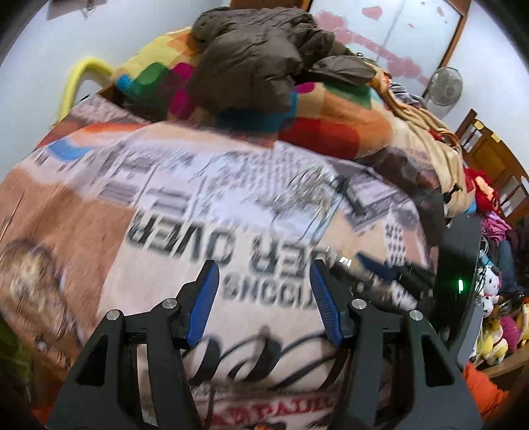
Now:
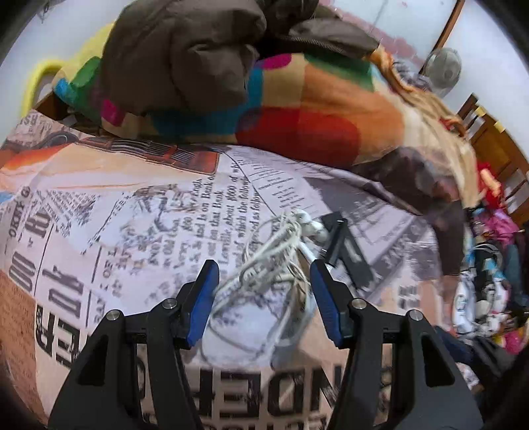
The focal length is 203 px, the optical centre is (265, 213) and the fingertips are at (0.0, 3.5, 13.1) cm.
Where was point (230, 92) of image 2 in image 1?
[285, 105]
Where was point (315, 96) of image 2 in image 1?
[331, 112]
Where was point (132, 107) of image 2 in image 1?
[216, 105]
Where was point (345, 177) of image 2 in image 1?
[350, 165]
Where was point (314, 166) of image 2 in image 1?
[330, 157]
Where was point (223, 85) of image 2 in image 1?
[281, 101]
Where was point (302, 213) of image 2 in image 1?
[323, 172]
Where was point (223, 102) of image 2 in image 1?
[278, 110]
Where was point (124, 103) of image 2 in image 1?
[211, 100]
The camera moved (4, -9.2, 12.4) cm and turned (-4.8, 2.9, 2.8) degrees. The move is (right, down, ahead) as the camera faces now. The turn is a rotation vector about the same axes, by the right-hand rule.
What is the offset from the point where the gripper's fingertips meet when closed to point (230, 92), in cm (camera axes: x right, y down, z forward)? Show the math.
In image 1: (285, 105)
Lens distortion: too large to triangulate
Depth by eye: about 16.3 cm
Right of the camera: about -3.2 cm
Down from the camera: about -11.2 cm
From the fingertips = (right, down, depth) - fingertips = (-3.2, -11.2, 16.3) - (0.0, 3.5, 13.1) = (-3.2, -14.7, 3.2) cm
Would closing now pinch that exact spot? no
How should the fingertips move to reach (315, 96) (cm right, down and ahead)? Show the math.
In image 1: (331, 112)
Lens distortion: too large to triangulate
Depth by eye: about 23.9 cm
Right of the camera: about 7.0 cm
Down from the camera: about -15.9 cm
From the fingertips = (right, down, depth) - fingertips = (7.0, -15.9, 23.9) - (0.0, 3.5, 13.1) = (7.0, -19.4, 10.8) cm
Would closing now pinch that exact spot? no
